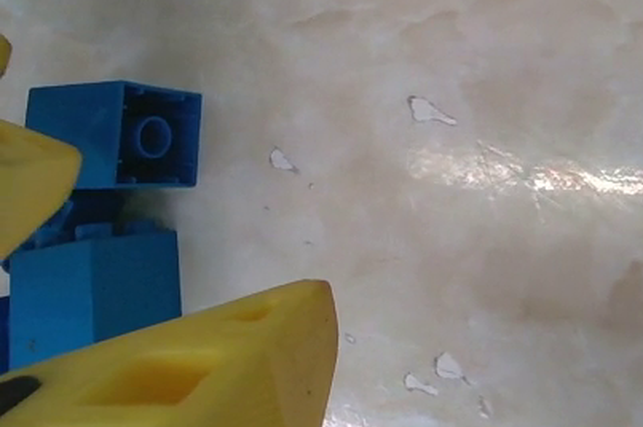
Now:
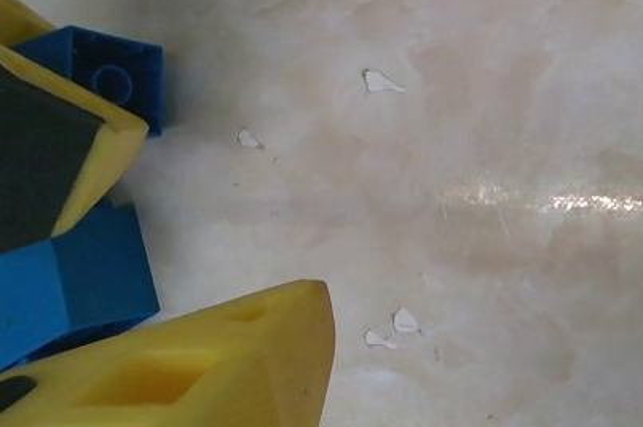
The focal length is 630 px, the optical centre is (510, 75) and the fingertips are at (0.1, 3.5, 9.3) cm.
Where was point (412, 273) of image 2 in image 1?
[457, 317]
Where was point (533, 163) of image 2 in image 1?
[594, 210]
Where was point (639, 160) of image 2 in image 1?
out of view
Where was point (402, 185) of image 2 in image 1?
[449, 222]
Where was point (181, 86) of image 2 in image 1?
[207, 99]
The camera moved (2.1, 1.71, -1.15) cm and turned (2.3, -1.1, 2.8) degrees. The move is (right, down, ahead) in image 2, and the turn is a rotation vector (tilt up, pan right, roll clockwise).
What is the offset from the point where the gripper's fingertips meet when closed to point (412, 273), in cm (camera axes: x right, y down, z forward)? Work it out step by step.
In image 1: (457, 317)
Lens distortion: small
Without the rotation = (457, 317) rotated by (-2.3, 1.1, -2.8) degrees = (481, 348)
Parallax in y = 348 - 273 = 75 px
Pixels from centre = 348 - 75 = 273 px
Depth = (focal length · move down - pixels from centre · move ahead) / parallax = (630 · 1.71 - 273 · (-1.15)) / 75 = (1077.3 - (-313.95)) / 75 = 1391.25 / 75 = 18.6 cm
Right of the camera = (x - centre x) · depth / focal length = (412 - 510) · 18.6 / 630 = -2.9 cm
Down from the camera = (y - centre y) · depth / focal length = (273 - 75) · 18.6 / 630 = 5.8 cm
Offset = (right, down, depth) - fingertips = (-2.9, 5.8, 18.6) - (0.1, 3.5, 9.3) = (-3.0, 2.3, 9.3) cm
Would the fingertips close on that exact spot? no
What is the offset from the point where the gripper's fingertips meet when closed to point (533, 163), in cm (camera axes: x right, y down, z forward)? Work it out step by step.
In image 1: (594, 210)
Lens distortion: small
Without the rotation = (594, 210) rotated by (-2.3, 1.1, -2.8) degrees = (614, 232)
Parallax in x = 614 - 533 = 81 px
Pixels from centre = 614 - 510 = 104 px
Depth = (focal length · move right - pixels from centre · move ahead) / parallax = (630 · 2.1 - 104 · (-1.15)) / 81 = (1323 - (-119.6)) / 81 = 1442.6 / 81 = 17.8 cm
Right of the camera = (x - centre x) · depth / focal length = (533 - 510) · 17.8 / 630 = 0.6 cm
Down from the camera = (y - centre y) · depth / focal length = (163 - 75) · 17.8 / 630 = 2.5 cm
Offset = (right, down, depth) - fingertips = (0.6, 2.5, 17.8) - (0.1, 3.5, 9.3) = (0.5, -1.0, 8.5) cm
Would the fingertips close on that exact spot? no
